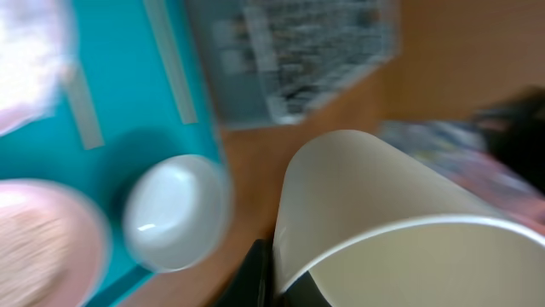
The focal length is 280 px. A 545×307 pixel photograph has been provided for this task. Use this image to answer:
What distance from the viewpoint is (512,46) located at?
647mm

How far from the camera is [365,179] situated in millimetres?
84

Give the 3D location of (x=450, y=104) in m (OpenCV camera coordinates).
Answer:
(0.492, -0.140, 0.767)

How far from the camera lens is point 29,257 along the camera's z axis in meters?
0.216

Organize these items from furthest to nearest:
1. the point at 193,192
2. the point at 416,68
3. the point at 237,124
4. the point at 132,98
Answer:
the point at 416,68
the point at 237,124
the point at 193,192
the point at 132,98

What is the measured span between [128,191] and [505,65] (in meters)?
0.849

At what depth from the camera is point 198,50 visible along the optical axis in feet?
1.106

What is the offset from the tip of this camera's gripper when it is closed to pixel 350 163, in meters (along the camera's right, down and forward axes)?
(0.028, -0.031, 0.001)

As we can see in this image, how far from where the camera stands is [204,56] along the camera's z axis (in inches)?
13.28

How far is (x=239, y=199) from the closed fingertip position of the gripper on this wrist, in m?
0.326

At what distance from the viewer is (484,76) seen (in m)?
0.696

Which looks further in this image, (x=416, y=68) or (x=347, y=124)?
(x=416, y=68)

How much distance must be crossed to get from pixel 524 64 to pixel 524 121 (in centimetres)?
60.0

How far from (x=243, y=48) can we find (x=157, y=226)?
21.9 centimetres

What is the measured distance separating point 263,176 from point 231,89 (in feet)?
0.552

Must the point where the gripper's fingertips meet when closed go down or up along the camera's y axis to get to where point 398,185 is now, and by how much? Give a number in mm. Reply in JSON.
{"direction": "up", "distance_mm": 25}

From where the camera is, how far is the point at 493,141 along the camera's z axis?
0.241 m

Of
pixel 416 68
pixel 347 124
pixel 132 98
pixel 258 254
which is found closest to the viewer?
pixel 258 254

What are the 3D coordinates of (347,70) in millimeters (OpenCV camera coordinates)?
(139, -158, 520)

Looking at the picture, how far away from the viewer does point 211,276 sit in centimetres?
38.0

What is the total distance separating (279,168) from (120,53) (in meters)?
0.299

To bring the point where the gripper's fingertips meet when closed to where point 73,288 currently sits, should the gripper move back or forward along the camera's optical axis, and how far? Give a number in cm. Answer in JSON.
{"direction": "forward", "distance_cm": 12.8}

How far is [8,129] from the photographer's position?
0.205 m

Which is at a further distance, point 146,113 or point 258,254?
point 146,113

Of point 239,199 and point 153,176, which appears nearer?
point 153,176

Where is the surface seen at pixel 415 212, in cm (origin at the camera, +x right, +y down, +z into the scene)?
(3.3, 1.4, 6.4)

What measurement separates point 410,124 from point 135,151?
801mm
